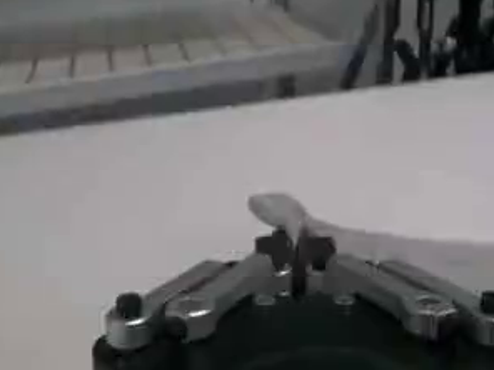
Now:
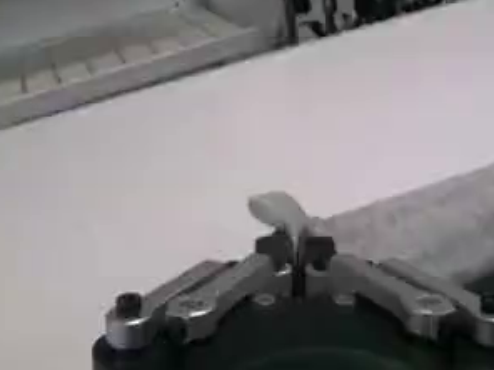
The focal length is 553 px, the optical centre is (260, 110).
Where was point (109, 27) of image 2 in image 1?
[175, 13]
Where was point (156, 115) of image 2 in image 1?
[222, 154]
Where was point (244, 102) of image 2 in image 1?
[342, 159]
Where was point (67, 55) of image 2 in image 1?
[125, 39]
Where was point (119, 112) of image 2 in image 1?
[175, 138]
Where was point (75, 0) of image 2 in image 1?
out of view
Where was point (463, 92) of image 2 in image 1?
out of view
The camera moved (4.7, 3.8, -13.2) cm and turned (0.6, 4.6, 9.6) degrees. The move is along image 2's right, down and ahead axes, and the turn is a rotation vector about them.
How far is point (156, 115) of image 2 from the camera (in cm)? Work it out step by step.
Same point in image 1: (222, 154)
Lens distortion: small
Corrected for the turn = (222, 154) rotated by (-0.6, -4.6, -9.6) degrees = (186, 170)
Disparity in y = 170 - 115 = 55 px
Pixels from centre = 170 - 110 = 60 px
Depth = (focal length * move down - pixels from centre * move ahead) / disparity = (553 * 3.8 - 60 * (-13.2)) / 55 = (2101.4 - (-792)) / 55 = 2893.4 / 55 = 52.6 cm
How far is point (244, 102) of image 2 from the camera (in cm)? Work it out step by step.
Same point in image 1: (342, 159)
Lens distortion: small
Corrected for the turn = (342, 159) rotated by (-0.6, -4.6, -9.6) degrees = (305, 154)
Disparity in x = 305 - 244 = 61 px
Pixels from centre = 305 - 260 = 45 px
Depth = (focal length * move right - pixels from centre * move ahead) / disparity = (553 * 4.7 - 45 * (-13.2)) / 61 = (2599.1 - (-594)) / 61 = 3193.1 / 61 = 52.3 cm
